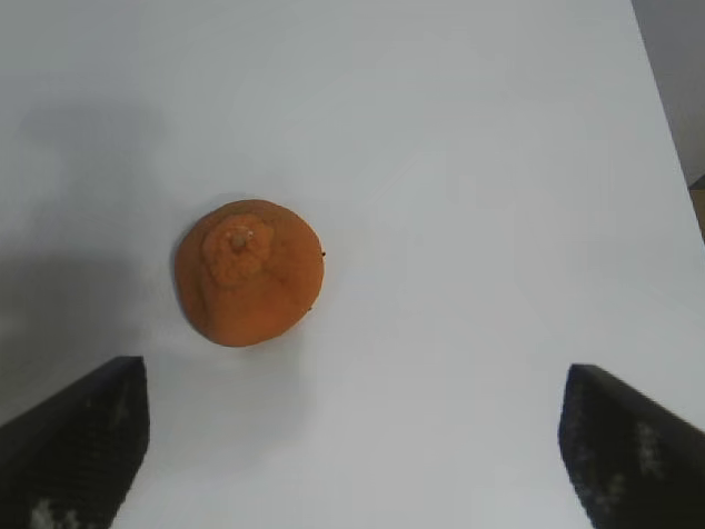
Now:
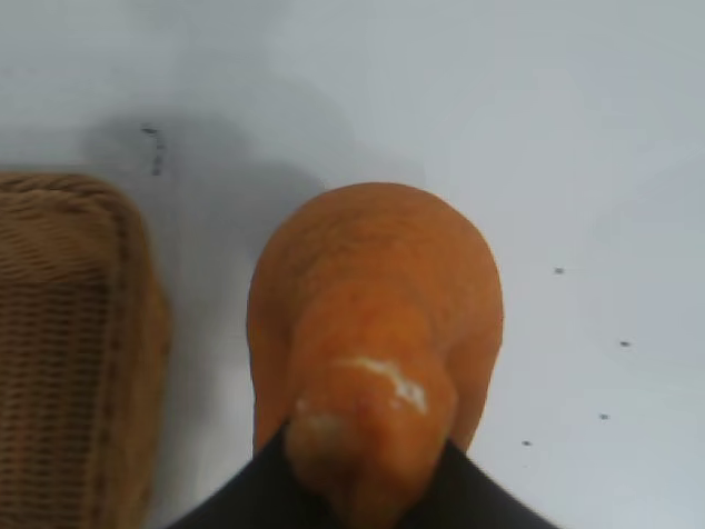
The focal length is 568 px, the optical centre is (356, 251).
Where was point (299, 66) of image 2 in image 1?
[89, 84]
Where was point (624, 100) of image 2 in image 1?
[344, 91]
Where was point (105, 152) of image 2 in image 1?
out of view
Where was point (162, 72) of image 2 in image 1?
out of view
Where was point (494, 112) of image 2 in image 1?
[249, 106]
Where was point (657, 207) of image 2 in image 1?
[372, 161]
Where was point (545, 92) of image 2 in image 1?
[286, 89]
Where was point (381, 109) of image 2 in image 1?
[159, 111]
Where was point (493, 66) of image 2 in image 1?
[246, 73]
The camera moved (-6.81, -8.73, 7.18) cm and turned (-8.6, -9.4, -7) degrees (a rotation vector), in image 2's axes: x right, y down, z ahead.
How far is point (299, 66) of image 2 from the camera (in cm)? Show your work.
In image 1: (89, 84)
Lens distortion: small
Without the rotation = (89, 84) rotated by (8.6, 9.4, 7) degrees = (210, -27)
Disparity in y = -27 - 66 = -93 px
Pixels from centre = -27 - 251 = -278 px
Depth = (focal length · move down - pixels from centre · move ahead) / disparity = (568 · (-8.73) - (-278) · 7.18) / (-93) = (-4958.64 - (-1996.04)) / (-93) = -2962.6 / (-93) = 31.9 cm
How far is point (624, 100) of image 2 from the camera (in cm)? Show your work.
In image 1: (344, 91)
Lens distortion: small
Without the rotation = (344, 91) rotated by (8.6, 9.4, 7) degrees = (466, -3)
Disparity in x = 466 - 624 = -158 px
Pixels from centre = 466 - 356 = 110 px
Depth = (focal length · move right - pixels from centre · move ahead) / disparity = (568 · (-6.81) - 110 · 7.18) / (-158) = (-3868.08 - 789.8) / (-158) = -4657.88 / (-158) = 29.5 cm
